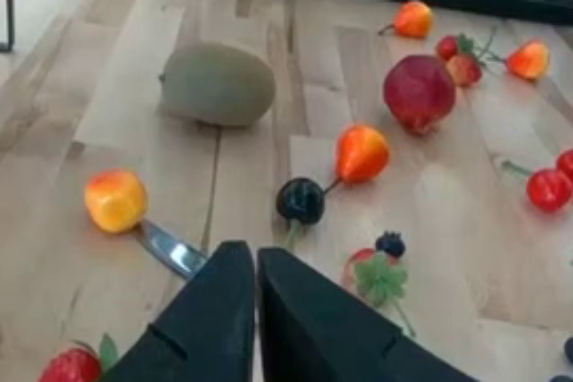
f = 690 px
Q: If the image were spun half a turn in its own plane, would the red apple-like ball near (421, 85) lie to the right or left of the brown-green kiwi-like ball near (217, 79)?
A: Left.
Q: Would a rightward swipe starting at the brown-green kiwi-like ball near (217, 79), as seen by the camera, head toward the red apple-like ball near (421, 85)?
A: Yes.
